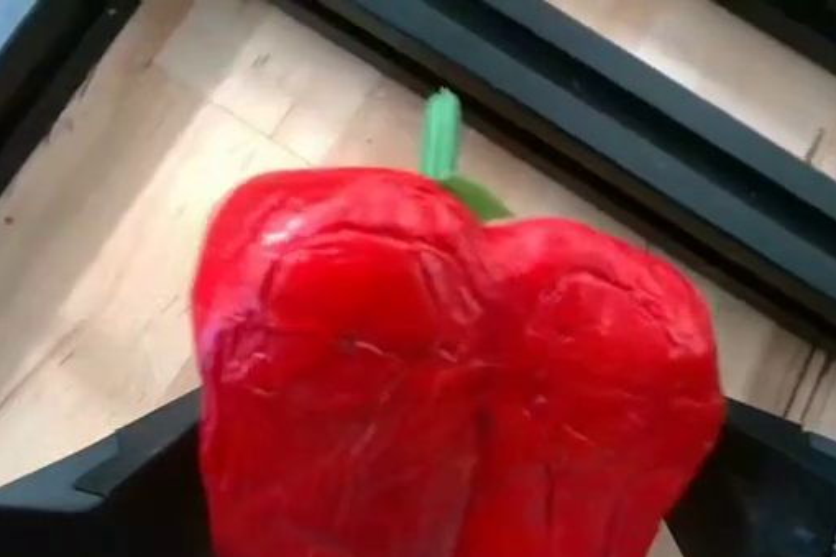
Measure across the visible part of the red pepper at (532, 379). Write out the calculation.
Physical span ≈ 6.7 cm
Edges: (201, 379), (716, 379)
Span in pixels = 716 - 201 = 515 px
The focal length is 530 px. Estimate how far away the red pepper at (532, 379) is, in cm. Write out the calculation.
Depth = focal length × physical span / span in pixels = 530 × 6.7 / 515 = 6.9 cm
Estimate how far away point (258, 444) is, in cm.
7.0
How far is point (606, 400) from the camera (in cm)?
6.8
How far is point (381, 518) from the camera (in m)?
0.071
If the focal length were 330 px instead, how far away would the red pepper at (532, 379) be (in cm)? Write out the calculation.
Depth = focal length × physical span / span in pixels = 330 × 6.7 / 515 = 4.3 cm
